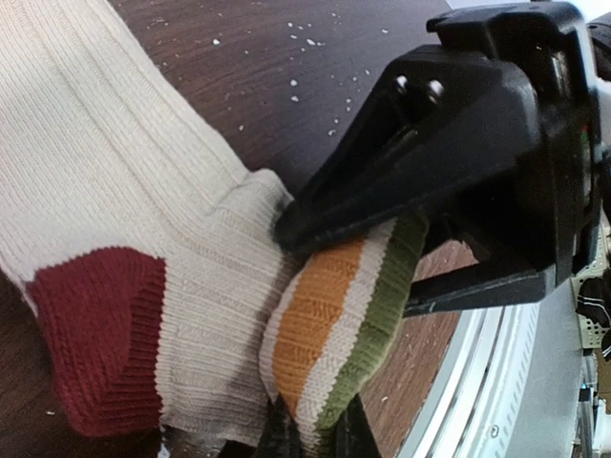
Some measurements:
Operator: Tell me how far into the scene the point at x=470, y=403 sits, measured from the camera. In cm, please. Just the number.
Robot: 17.4
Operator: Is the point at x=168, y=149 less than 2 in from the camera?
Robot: nope
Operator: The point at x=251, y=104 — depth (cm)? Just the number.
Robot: 12.2
